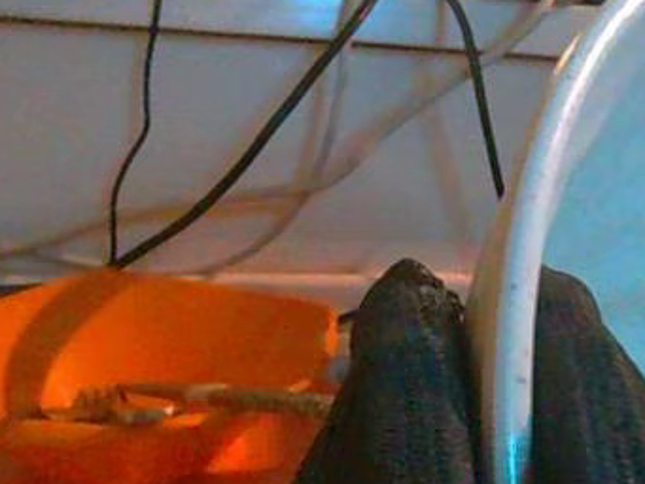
Q1. Can you tell how far the point at 606,390 is from the camera in inches? Tell me briefly.
A1. Looks like 2.5 in.

Q2. Report the depth value at the point at 248,44. Measure in inches. Answer in a sentence.
A2. I'd say 19.1 in.

Q3. The orange bowl near 104,375 to the point at 388,127, how far in inches? Tell me briefly.
A3. Around 9.1 in, point to point.

Q4. how far away is the point at 388,127 from the camera in this shot
Measure in inches. Tell me briefly.
A4. Somewhere near 20.0 in.

Q5. Distance of the point at 606,390 relative to the point at 585,333 in inches? Tell me briefly.
A5. About 0.3 in.

Q6. how far is the point at 543,452 from the point at 557,161 in real life
Measure in inches. Answer in a sentence.
A6. My estimate is 1.1 in.

